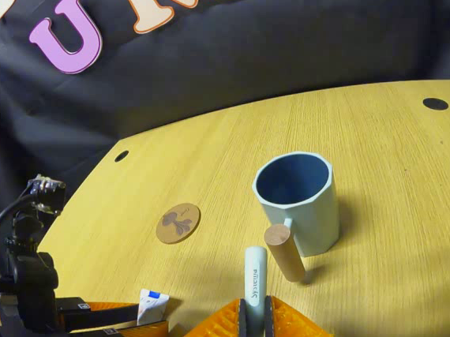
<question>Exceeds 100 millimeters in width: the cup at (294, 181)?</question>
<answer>Nope.</answer>
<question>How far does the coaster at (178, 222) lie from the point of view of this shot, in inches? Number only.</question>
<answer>15.5</answer>
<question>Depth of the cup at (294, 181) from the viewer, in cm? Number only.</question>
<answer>28.4</answer>
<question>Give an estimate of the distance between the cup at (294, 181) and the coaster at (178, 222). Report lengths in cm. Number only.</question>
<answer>21.4</answer>
